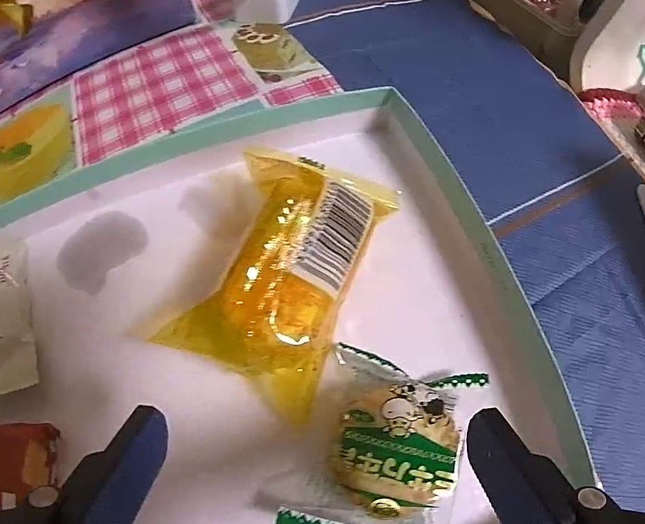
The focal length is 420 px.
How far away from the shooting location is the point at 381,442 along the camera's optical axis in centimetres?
14.0

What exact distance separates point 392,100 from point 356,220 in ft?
0.315

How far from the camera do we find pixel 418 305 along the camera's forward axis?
188 millimetres

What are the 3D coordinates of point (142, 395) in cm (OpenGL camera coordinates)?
(-8.0, -5.9, -16.8)

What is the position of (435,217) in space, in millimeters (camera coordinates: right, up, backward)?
(57, 23, -206)

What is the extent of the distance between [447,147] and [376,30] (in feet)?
0.441

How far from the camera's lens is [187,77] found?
0.272 metres

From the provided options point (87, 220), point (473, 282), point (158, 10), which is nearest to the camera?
point (473, 282)

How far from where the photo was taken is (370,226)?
17.3 centimetres

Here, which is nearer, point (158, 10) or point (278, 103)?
point (278, 103)

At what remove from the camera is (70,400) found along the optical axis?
16.5cm

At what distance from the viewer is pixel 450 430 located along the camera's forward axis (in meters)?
0.142

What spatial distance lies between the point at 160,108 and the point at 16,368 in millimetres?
185

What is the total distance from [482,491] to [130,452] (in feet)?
0.464

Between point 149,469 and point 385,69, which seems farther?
point 385,69

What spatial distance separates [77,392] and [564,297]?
0.815 feet

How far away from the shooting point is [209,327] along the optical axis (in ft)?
0.507

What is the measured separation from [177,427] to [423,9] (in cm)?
37.0

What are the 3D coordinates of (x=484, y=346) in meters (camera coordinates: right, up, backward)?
(0.074, -0.038, -0.178)

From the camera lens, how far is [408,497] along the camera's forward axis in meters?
0.132

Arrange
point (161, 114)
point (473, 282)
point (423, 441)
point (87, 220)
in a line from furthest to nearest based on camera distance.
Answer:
point (161, 114), point (87, 220), point (473, 282), point (423, 441)

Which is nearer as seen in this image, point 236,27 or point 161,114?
point 161,114

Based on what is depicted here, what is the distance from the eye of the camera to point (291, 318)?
5.73 inches
